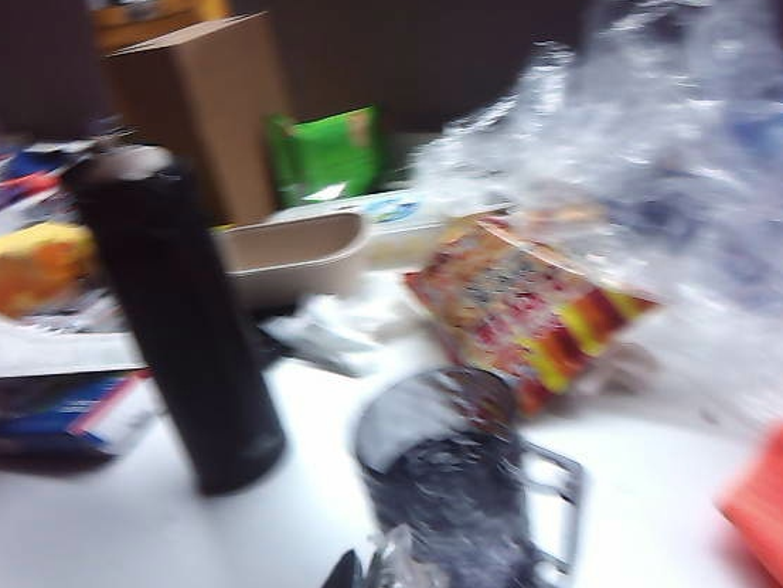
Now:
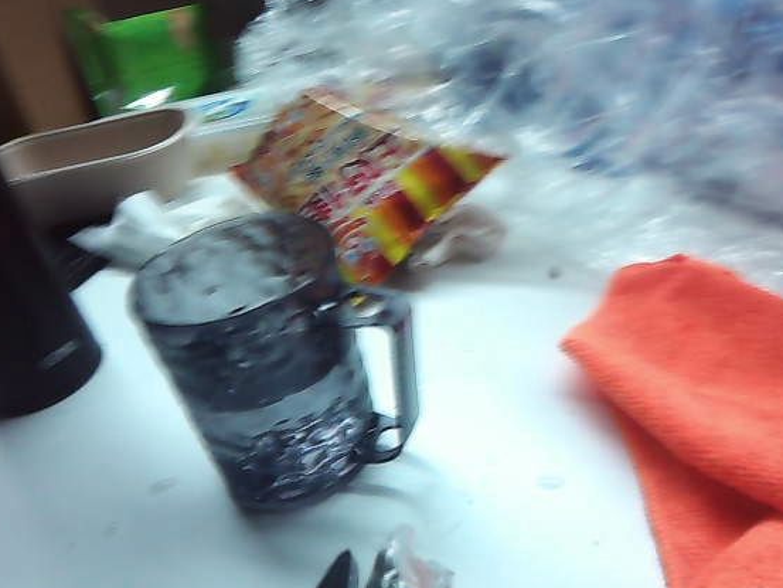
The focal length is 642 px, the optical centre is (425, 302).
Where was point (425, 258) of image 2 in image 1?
[582, 389]
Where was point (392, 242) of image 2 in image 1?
[553, 374]
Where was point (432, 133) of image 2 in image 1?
[594, 272]
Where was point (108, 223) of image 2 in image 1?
[293, 315]
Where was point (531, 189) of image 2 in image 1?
[688, 328]
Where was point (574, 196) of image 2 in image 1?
[730, 336]
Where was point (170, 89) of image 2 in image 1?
[345, 183]
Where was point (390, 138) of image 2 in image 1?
[556, 274]
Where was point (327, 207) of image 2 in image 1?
[493, 333]
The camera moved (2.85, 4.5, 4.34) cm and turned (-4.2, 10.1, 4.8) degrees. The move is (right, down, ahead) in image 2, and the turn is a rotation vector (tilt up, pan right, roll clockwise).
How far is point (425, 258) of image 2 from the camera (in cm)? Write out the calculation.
Match in image 1: (582, 389)
Lens distortion: small
Corrected for the turn = (582, 389) rotated by (4.2, -10.1, -4.8) degrees = (470, 331)
Shift in y = 331 − 258 = 73 px
Pixels from centre = 331 − 302 = 29 px
Depth = (focal length × move down − pixels from centre × move ahead) / shift = (642 × 4.5 − 29 × 4.34) / 73 = (2889 − 125.86) / 73 = 2763.14 / 73 = 37.9 cm
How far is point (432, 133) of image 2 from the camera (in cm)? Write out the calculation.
Match in image 1: (594, 272)
Lens distortion: small
Corrected for the turn = (594, 272) rotated by (4.2, -10.1, -4.8) degrees = (473, 217)
Shift in y = 217 − 133 = 84 px
Pixels from centre = 217 − 302 = -85 px
Depth = (focal length × move down − pixels from centre × move ahead) / shift = (642 × 4.5 − (-85) × 4.34) / 84 = (2889 − (-368.9)) / 84 = 3257.9 / 84 = 38.8 cm
